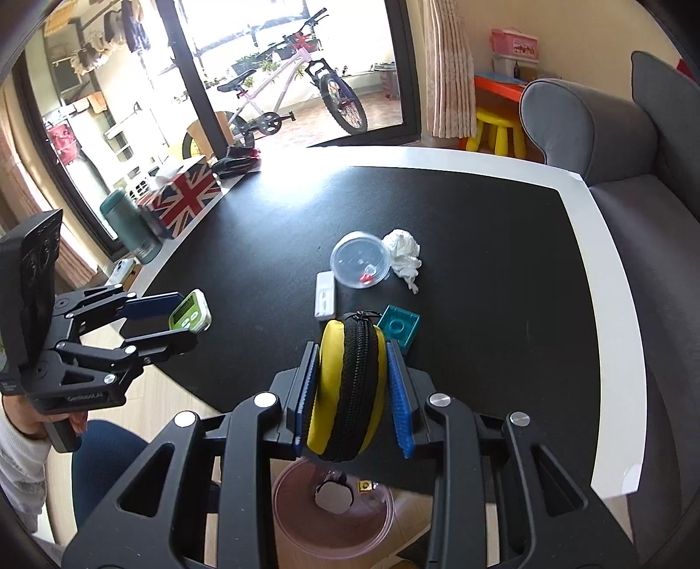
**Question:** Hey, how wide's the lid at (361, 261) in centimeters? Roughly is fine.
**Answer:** approx. 6 cm

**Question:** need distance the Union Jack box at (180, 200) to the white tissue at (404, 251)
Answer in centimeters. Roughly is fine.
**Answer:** approx. 45 cm

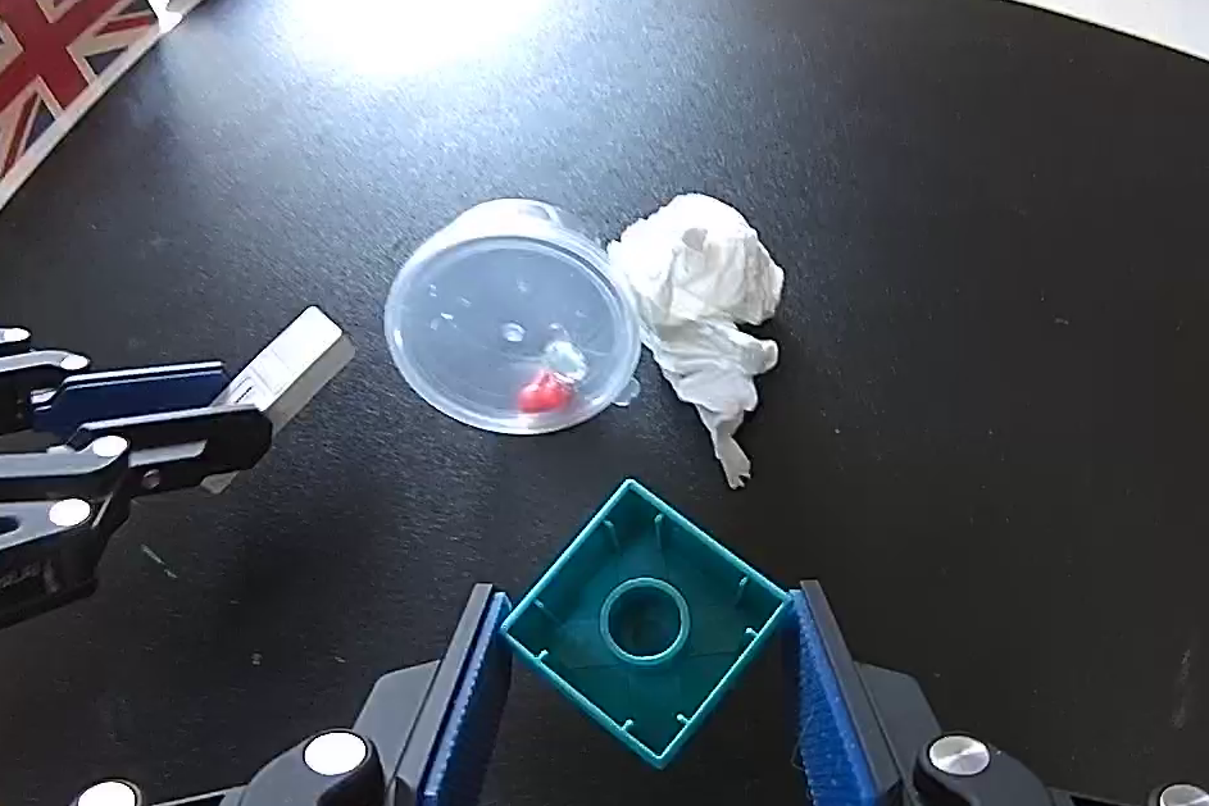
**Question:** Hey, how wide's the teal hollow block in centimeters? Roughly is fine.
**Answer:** approx. 3 cm

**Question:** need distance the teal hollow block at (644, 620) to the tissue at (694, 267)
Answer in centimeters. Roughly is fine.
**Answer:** approx. 10 cm

